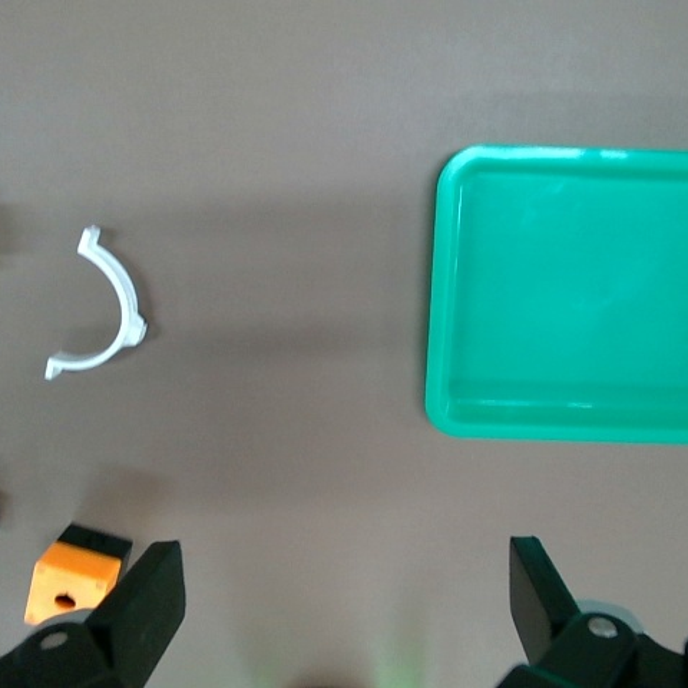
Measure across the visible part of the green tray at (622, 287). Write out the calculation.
Real size ≈ 26.2 cm
Edges: (627, 441), (636, 150)
Size in pixels = √((636 - 627)² + (441 - 150)²) = 291 px
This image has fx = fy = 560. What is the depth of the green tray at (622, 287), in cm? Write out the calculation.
Distance from the camera = focal length · real size / size in pixels = 560 · 26.2 / 291 = 50.4 cm
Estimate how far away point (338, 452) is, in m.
0.564
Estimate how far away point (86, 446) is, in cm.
56.7
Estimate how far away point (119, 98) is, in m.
0.458
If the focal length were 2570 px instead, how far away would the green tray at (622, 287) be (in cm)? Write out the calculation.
Distance from the camera = focal length · real size / size in pixels = 2570 · 26.2 / 291 = 231.4 cm
